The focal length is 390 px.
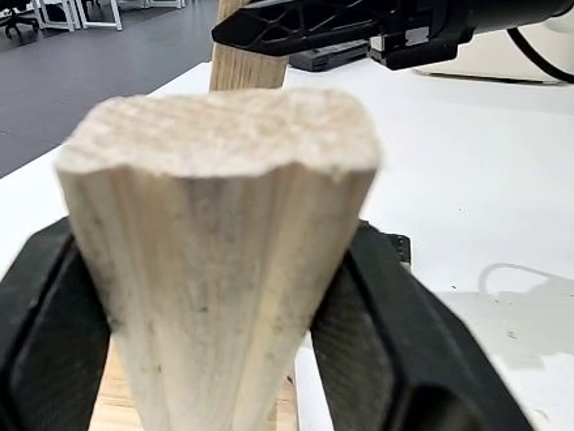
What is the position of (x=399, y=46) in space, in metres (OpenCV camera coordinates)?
(0.046, -0.071, 0.172)

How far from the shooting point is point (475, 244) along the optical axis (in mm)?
359

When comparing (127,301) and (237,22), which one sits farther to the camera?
(237,22)

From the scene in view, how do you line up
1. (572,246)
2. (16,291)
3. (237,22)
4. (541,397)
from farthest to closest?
1. (572,246)
2. (541,397)
3. (237,22)
4. (16,291)

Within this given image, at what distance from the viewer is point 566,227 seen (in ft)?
1.242

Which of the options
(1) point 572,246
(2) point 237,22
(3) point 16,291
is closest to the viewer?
(3) point 16,291

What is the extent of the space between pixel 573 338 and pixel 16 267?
0.330 meters

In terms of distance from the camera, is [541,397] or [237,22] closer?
[237,22]

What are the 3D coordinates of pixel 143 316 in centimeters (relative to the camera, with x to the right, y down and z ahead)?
(-2.6, 1.9, 7.1)

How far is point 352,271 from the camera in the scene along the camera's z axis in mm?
67

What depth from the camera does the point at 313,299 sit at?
0.240 ft

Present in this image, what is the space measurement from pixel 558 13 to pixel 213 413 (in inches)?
8.05

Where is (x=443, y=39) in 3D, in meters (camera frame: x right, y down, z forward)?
(0.064, -0.073, 0.172)

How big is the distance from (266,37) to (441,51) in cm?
7.5

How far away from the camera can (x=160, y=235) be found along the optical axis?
5.9cm

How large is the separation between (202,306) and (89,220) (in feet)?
0.080

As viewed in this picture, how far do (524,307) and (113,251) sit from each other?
1.049 ft

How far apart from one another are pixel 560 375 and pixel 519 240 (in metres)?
0.128

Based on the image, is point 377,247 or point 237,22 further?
point 237,22

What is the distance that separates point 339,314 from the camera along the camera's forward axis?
0.070 metres

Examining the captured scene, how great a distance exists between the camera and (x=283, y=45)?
168 millimetres

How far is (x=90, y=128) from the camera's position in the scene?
0.191 feet

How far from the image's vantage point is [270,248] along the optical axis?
62 mm
